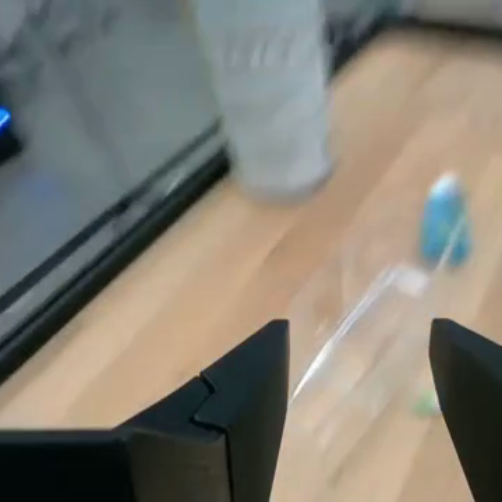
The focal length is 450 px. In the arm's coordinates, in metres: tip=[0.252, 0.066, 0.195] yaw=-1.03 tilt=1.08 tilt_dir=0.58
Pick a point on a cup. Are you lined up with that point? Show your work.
Cup: at (354, 326)
Spot straight below the gripper: below the picture
Offset right in the picture: about 0.002 m
Offset up in the picture: about 0.135 m
Picture right, in the arm's axes = (cos(yaw), sin(yaw)) = (cos(-1.03), sin(-1.03)) = (0.515, -0.857)
Picture up, in the arm's axes = (-sin(yaw), cos(yaw)) = (0.857, 0.515)
Move = offset right * picture right + offset up * picture up = 0.002 * (0.515, -0.857) + 0.135 * (0.857, 0.515) = (0.117, 0.068) m
Goal = tip + move = (0.252, 0.066) + (0.117, 0.068) = (0.369, 0.134) m
Distance to move = sqrt(0.117^2 + 0.068^2) = 0.135 m
Lined up (within 0.02 m)? 0.135 >= 0.02, so no
